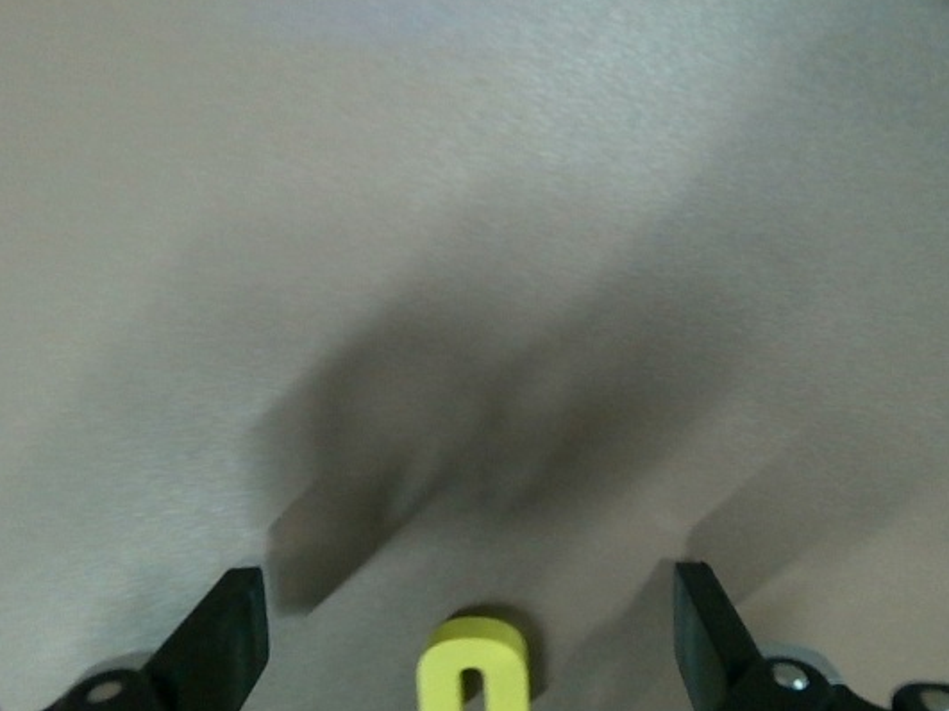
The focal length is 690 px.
in-plane offset from the gripper's centerline to the small yellow n-shaped letter seen at [487, 645]:
Right 4 millimetres and down 6 millimetres
the small yellow n-shaped letter seen at [487, 645] distance to camera:
145 millimetres
